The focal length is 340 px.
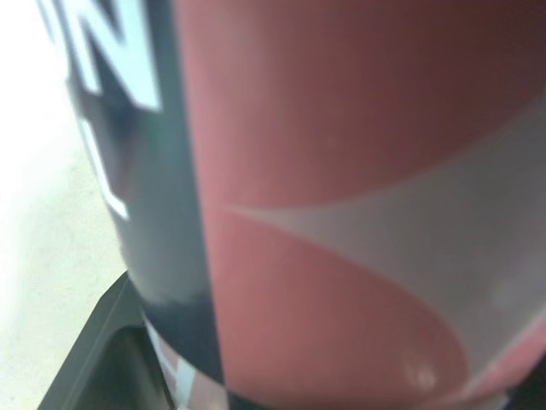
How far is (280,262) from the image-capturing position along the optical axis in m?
0.049

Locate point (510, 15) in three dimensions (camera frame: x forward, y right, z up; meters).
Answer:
(0.035, 0.025, 0.020)

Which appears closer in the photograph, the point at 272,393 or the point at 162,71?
the point at 162,71

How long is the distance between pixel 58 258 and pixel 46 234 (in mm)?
10

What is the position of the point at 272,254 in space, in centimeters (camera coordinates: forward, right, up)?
(4.9, 0.0, -0.7)

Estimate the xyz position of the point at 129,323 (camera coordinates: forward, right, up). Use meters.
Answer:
(0.066, -0.029, -0.024)

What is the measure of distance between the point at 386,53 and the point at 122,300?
0.065 m

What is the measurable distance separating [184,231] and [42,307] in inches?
4.01

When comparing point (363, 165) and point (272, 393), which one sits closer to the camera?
point (363, 165)

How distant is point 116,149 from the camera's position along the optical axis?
5.1 centimetres

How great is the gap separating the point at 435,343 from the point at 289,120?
1.66 inches

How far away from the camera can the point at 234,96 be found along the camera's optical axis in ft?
0.135

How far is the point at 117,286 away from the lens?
7.1cm

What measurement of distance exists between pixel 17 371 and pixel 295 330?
0.384 ft

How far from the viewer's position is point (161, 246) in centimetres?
5.5

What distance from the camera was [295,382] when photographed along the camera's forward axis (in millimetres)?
60

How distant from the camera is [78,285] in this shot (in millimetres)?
120

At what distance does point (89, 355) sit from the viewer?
60mm

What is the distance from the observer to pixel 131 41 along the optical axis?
4.2cm
